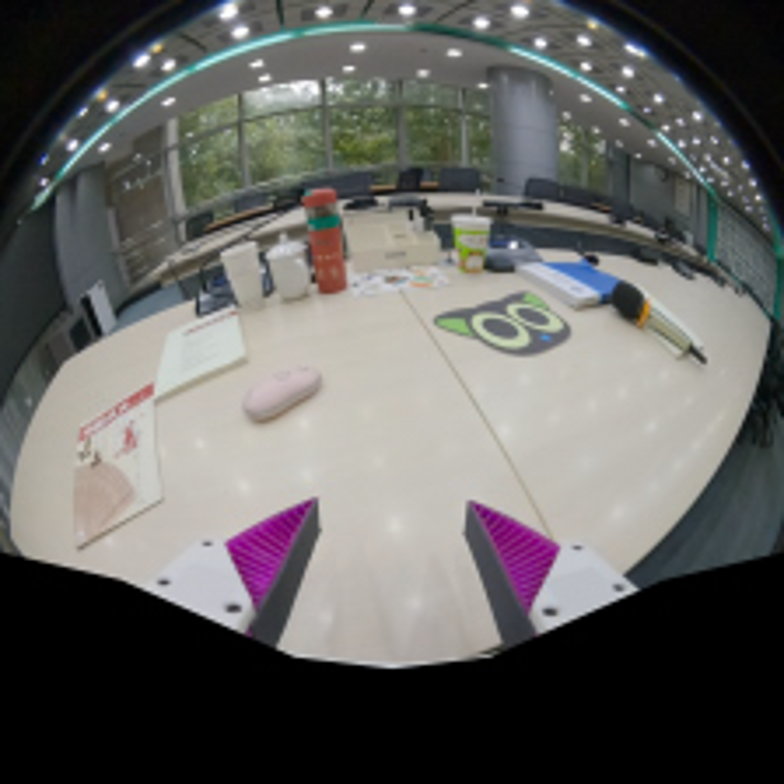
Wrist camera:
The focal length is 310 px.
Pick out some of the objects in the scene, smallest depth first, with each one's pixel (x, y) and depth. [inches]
- pink computer mouse: [278, 393]; 13.6 in
- white notebook: [211, 344]; 18.7 in
- cat face mouse pad: [523, 323]; 18.9 in
- red bottle: [323, 222]; 20.1 in
- white paper cup: [243, 267]; 20.1 in
- white ceramic mug: [292, 278]; 22.0 in
- green and white cup: [470, 232]; 22.2 in
- beige box: [376, 239]; 27.3 in
- black office chair: [288, 197]; 86.5 in
- black office chair: [407, 180]; 98.5 in
- black office chair: [453, 180]; 105.7 in
- black office chair: [537, 187]; 108.8 in
- black office chair: [572, 194]; 123.5 in
- black office chair: [197, 225]; 135.6 in
- black office chair: [257, 201]; 136.4 in

